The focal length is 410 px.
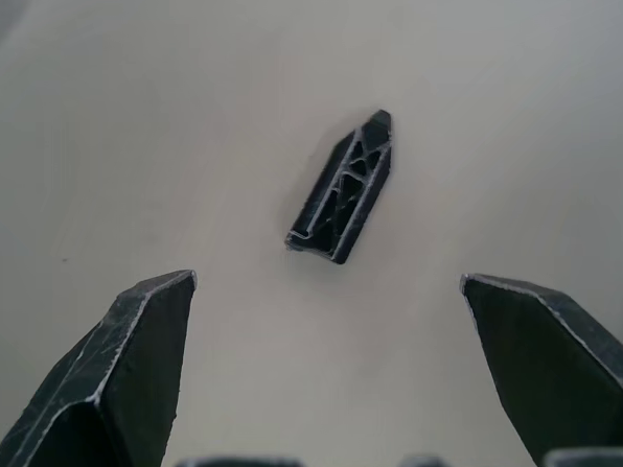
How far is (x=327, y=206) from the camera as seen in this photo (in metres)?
0.178

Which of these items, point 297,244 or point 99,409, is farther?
point 297,244

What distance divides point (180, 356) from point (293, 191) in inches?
4.24

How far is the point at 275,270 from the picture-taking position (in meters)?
0.179

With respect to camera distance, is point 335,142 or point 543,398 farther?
point 335,142

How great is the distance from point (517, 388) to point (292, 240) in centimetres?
11.0

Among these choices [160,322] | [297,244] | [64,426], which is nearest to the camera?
[64,426]

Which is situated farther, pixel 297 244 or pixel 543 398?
pixel 297 244

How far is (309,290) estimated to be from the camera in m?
0.177

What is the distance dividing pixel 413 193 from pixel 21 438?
159 mm

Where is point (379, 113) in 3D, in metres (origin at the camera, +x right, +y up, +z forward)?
(0.031, 0.054, 0.187)

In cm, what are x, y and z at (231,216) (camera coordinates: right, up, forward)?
(-3.6, 0.7, 18.4)

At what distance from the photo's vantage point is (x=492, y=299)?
0.090m

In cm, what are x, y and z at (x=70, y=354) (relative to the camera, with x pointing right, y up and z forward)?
(-3.7, -1.9, 6.2)

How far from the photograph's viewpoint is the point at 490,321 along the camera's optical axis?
0.090m

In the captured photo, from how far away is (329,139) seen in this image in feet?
0.613

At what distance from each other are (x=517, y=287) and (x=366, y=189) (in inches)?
4.10

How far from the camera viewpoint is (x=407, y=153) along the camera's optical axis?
18.4 centimetres

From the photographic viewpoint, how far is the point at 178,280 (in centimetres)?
8.9

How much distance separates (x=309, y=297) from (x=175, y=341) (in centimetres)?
9.5

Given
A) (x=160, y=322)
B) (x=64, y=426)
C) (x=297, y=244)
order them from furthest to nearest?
(x=297, y=244), (x=160, y=322), (x=64, y=426)

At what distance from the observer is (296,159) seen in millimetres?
187

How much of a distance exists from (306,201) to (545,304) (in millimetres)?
121
